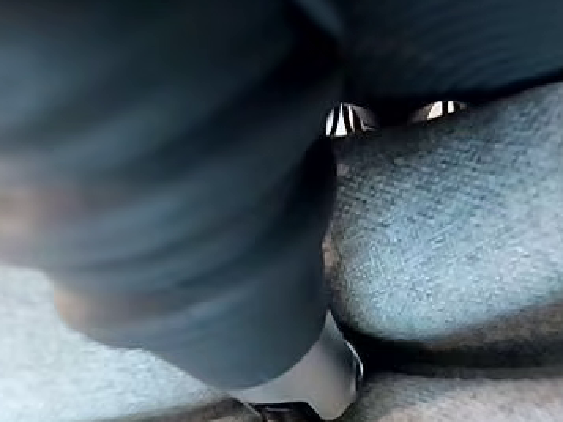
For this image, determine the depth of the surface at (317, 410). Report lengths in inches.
roughly 3.3in
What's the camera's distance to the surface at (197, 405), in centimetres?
roughly 9.1cm
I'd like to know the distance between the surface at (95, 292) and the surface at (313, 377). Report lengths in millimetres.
roughly 36mm
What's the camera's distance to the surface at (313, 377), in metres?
roughly 0.078m
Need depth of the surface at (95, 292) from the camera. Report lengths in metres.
roughly 0.068m
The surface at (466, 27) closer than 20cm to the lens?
yes
